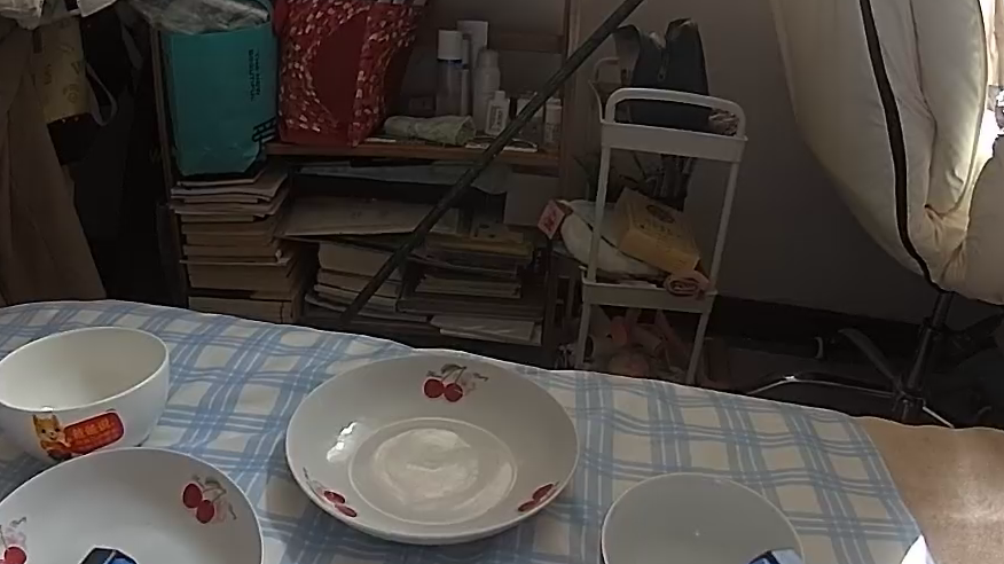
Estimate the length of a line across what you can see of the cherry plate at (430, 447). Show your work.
Physical size ≈ 18.4 cm
Edges: (295, 475), (571, 422)
Size in pixels = √((571 − 295)² + (475 − 422)²) = 281 px
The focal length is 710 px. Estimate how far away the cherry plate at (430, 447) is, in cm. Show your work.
Distance = focal length × physical size ÷ size in pixels = 710 × 18.4 ÷ 281 = 46.5 cm
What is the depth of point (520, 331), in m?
1.21
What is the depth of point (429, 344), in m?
1.27
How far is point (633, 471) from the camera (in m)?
0.46
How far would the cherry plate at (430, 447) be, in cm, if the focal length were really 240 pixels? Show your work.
Distance = focal length × physical size ÷ size in pixels = 240 × 18.4 ÷ 281 = 15.7 cm
